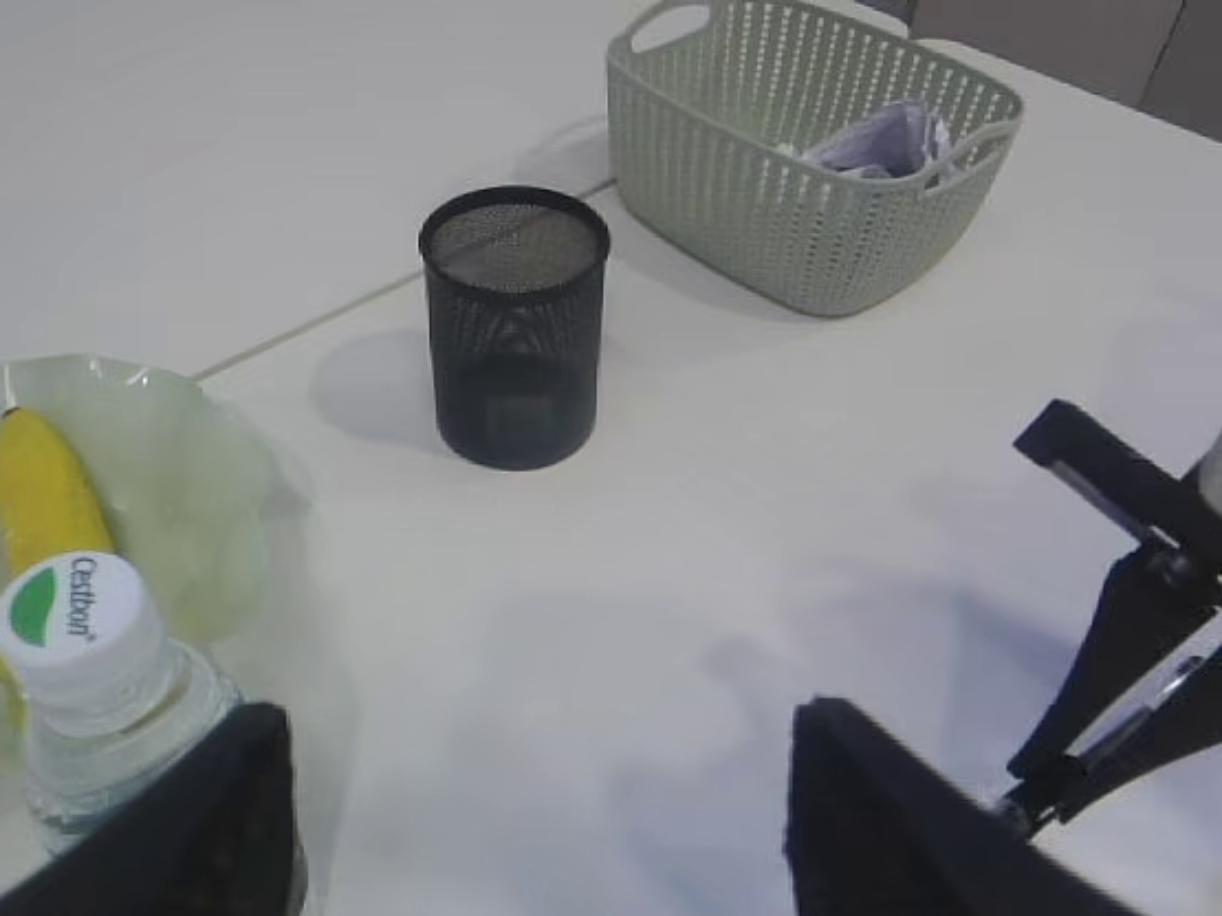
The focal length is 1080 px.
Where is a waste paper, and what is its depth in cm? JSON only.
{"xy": [884, 139], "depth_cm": 60.3}
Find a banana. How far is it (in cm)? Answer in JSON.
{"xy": [42, 496], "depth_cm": 44.2}
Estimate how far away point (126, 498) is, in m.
0.486
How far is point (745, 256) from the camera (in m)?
0.604
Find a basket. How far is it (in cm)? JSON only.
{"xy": [762, 210], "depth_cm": 57.0}
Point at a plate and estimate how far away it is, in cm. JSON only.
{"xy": [234, 452], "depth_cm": 45.0}
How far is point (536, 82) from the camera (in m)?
0.802
